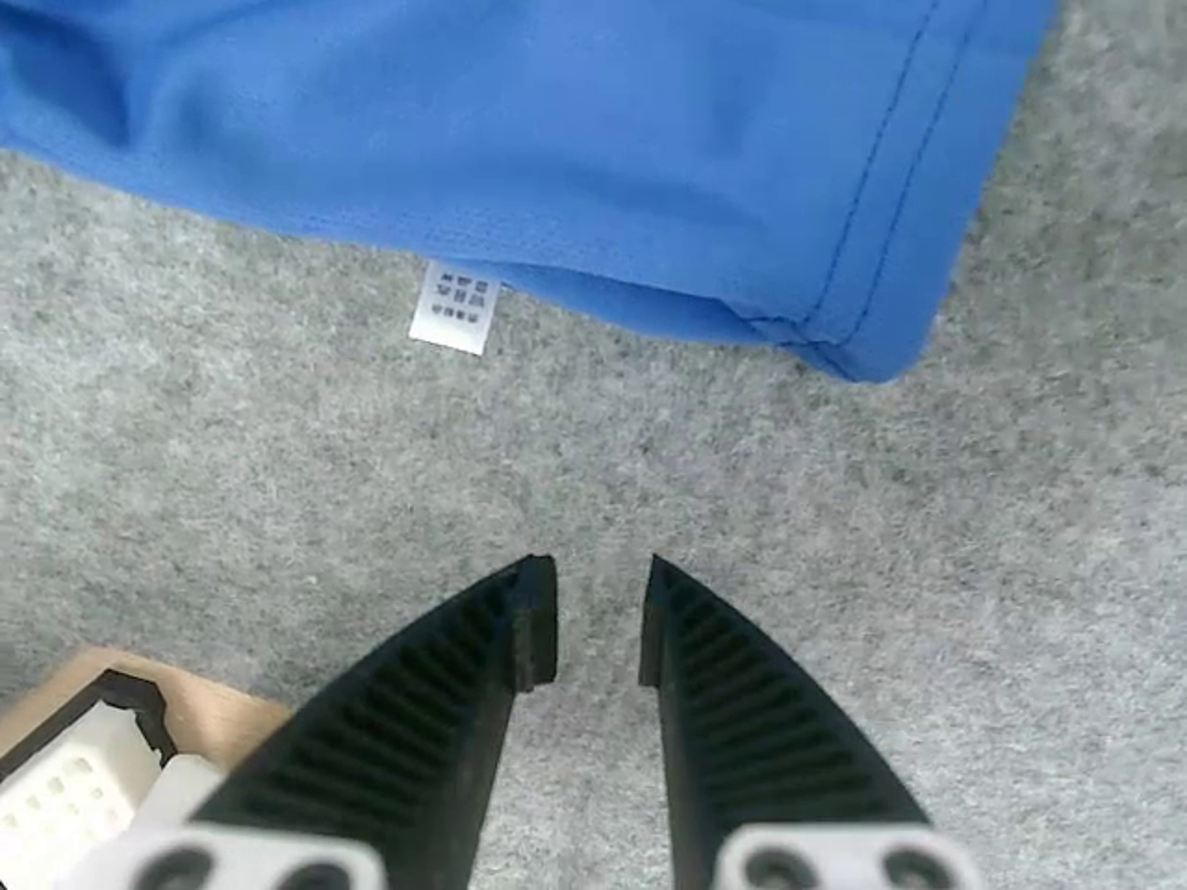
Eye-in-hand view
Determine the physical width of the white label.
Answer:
approx. 1.3 centimetres
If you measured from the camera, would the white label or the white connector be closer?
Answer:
the white label
